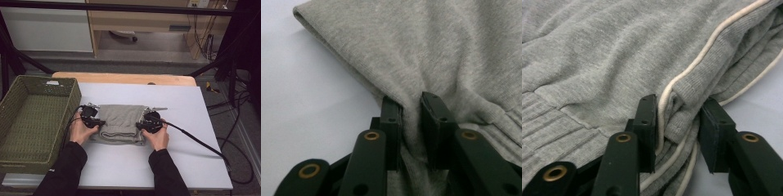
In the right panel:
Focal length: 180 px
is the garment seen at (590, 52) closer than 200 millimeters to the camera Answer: Yes.
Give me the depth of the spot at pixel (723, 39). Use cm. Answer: 7.7 centimeters.
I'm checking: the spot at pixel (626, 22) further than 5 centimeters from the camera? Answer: Yes.
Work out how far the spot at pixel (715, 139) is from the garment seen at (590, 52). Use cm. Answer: 8.2 centimeters.
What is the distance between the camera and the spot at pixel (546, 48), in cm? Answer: 11.1 centimeters.
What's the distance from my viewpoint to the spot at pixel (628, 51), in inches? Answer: 3.8 inches.
